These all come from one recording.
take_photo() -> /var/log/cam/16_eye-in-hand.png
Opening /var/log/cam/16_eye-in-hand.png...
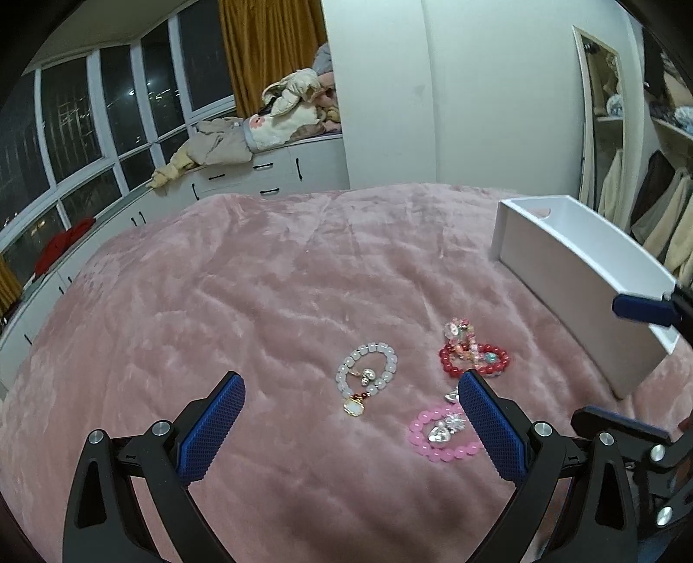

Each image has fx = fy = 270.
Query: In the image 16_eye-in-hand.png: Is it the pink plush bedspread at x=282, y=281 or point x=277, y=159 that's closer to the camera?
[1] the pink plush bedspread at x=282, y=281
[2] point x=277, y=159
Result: [1]
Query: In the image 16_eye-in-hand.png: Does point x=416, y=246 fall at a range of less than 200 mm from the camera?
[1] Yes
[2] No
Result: [2]
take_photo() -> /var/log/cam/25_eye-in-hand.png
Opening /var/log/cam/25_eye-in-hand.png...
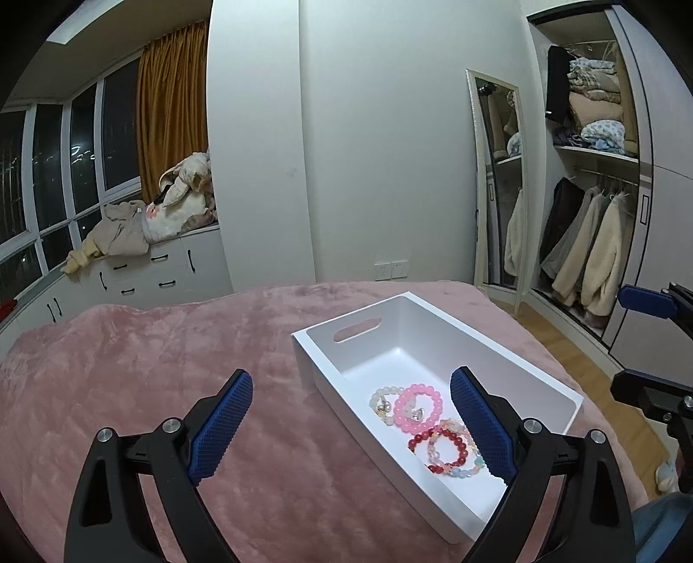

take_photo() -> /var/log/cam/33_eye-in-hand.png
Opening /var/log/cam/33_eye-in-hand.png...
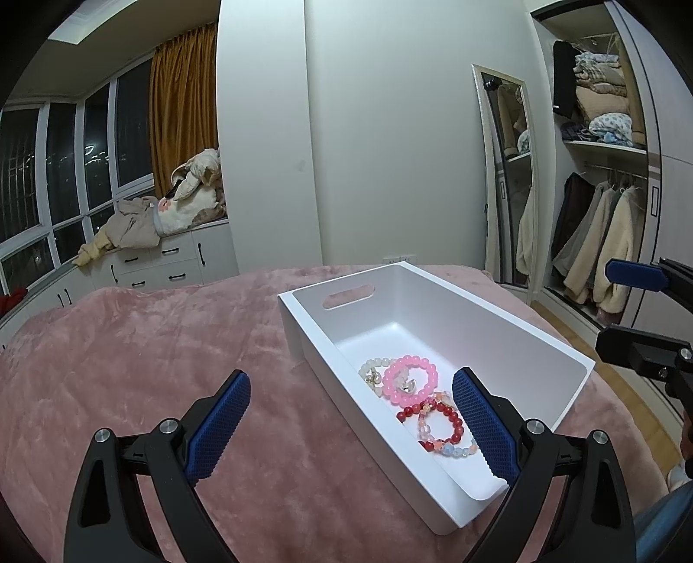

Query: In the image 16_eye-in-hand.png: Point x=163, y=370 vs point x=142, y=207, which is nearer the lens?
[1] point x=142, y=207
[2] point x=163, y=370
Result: [2]
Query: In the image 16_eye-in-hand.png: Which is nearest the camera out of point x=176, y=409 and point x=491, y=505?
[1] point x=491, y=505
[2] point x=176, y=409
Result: [1]
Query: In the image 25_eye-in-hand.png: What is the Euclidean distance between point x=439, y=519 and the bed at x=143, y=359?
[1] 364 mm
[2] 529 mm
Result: [2]
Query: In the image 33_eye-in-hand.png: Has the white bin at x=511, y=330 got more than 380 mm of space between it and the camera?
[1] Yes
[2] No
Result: [2]
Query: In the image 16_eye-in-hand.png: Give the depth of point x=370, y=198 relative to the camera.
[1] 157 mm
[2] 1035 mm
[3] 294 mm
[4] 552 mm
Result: [4]
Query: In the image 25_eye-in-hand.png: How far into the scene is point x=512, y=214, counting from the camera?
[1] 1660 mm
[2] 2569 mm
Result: [1]
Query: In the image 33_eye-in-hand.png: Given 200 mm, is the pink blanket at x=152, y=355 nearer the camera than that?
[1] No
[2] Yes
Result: [1]
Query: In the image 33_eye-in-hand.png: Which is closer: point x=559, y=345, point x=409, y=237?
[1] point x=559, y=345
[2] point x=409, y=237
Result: [1]
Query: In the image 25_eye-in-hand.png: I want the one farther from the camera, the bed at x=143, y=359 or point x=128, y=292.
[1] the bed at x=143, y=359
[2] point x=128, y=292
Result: [2]
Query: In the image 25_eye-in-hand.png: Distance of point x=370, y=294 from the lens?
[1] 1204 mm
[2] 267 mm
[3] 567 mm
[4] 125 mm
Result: [3]
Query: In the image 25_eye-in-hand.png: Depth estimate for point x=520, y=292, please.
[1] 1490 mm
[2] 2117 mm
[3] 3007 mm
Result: [1]
